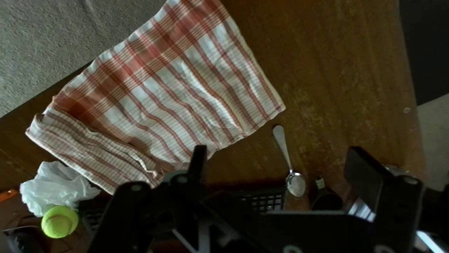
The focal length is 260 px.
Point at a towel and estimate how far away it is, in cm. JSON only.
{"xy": [168, 95], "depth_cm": 44.2}
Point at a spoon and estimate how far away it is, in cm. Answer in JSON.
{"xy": [295, 182], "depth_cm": 60.4}
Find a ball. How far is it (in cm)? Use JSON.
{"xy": [59, 222], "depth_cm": 50.9}
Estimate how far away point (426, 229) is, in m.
0.116
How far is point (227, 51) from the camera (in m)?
0.418
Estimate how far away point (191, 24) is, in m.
0.397
